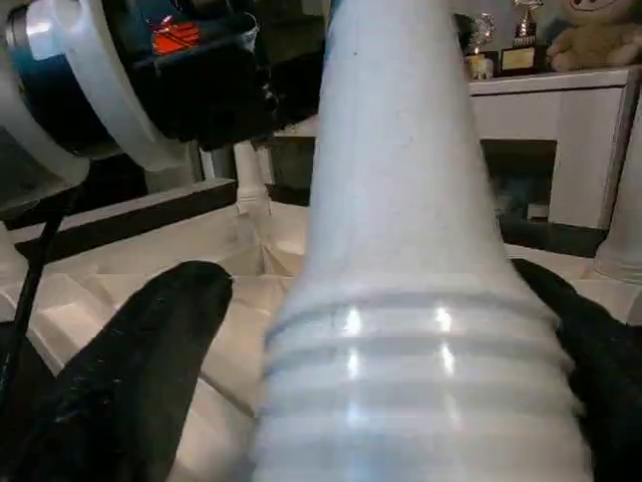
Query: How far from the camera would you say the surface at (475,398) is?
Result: 5.4 cm
